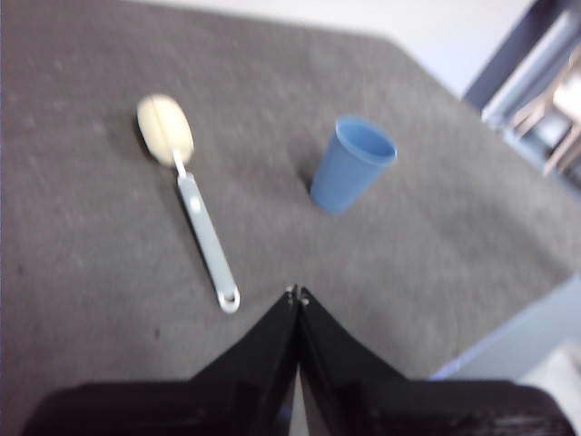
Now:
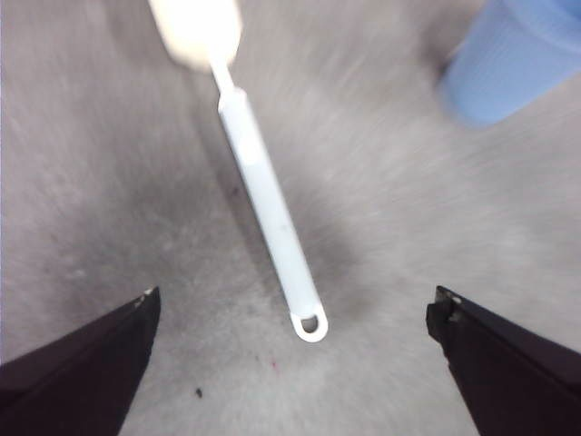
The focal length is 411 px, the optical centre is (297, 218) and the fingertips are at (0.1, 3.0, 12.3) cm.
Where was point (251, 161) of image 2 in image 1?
[196, 210]
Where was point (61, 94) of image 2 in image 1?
[73, 168]
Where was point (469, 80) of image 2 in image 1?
[323, 184]
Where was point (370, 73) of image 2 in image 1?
[268, 180]
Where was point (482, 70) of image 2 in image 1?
[328, 177]
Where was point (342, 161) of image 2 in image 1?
[250, 221]
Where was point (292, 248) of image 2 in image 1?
[220, 256]
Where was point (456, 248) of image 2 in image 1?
[317, 271]
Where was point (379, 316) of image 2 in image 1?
[270, 302]
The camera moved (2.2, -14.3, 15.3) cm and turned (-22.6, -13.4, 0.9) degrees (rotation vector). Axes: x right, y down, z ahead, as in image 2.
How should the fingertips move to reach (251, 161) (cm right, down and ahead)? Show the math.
Match in image 1: (196, 210)
Lens distortion: small
With the camera's turn undone = (196, 210) rotated by (22.6, 13.4, -0.9) degrees = (289, 41)
Shift in y = 41 − 161 = -120 px
Pixels from centre = 41 − 218 = -177 px
Depth = (focal length × move down − pixels from centre × move ahead) ÷ shift = (411 × (-14.3) − (-177) × 15.3) ÷ (-120) = (-5877.3 − (-2708.1)) ÷ (-120) = -3169.2 ÷ (-120) = 26.4 cm
Right of the camera = (x − centre x) × depth ÷ focal length = (251 − 297) × 26.4 ÷ 411 = -3.0 cm
Down from the camera = (y − centre y) × depth ÷ focal length = (161 − 218) × 26.4 ÷ 411 = -3.7 cm
Offset = (right, down, depth) − fingertips = (-3.0, -3.7, 26.4) − (0.1, 3.0, 12.3) = (-3.1, -6.7, 14.1) cm
Between the fingers? no
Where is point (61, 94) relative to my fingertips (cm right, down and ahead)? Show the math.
Match in image 1: (73, 168)
Lens distortion: small
With the camera's turn undone = (73, 168) rotated by (22.6, 13.4, -0.9) degrees = (164, 3)
Shift in x = 164 − 61 = 103 px
Pixels from centre = 164 − 297 = -133 px
Depth = (focal length × move right − pixels from centre × move ahead) ÷ shift = (411 × 2.2 − (-133) × 15.3) ÷ 103 = (904.2 − (-2034.9)) ÷ 103 = 2939.1 ÷ 103 = 28.5 cm
Right of the camera = (x − centre x) × depth ÷ focal length = (61 − 297) × 28.5 ÷ 411 = -16.4 cm
Down from the camera = (y − centre y) × depth ÷ focal length = (94 − 218) × 28.5 ÷ 411 = -8.6 cm
Offset = (right, down, depth) − fingertips = (-16.4, -8.6, 28.5) − (0.1, 3.0, 12.3) = (-16.5, -11.6, 16.2) cm
Between the fingers? no
